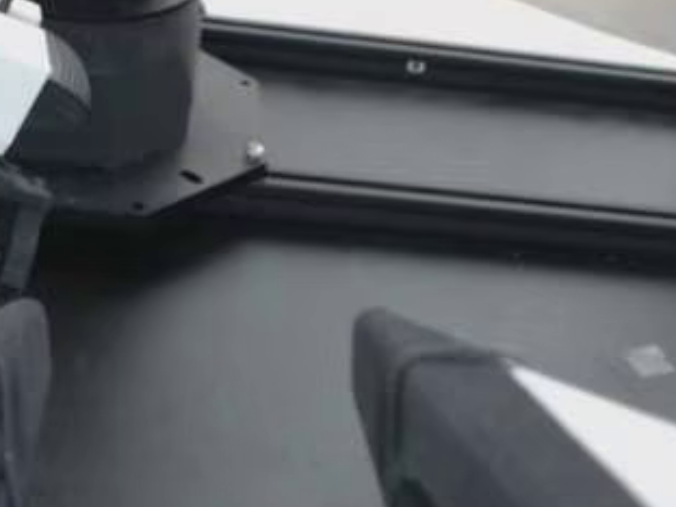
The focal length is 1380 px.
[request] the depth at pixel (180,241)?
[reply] roughly 25.6 inches
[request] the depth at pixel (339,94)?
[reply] roughly 31.5 inches
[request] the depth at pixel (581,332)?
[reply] roughly 25.7 inches
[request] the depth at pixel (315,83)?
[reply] roughly 31.7 inches
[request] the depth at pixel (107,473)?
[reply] roughly 19.7 inches
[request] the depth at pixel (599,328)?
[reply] roughly 25.9 inches
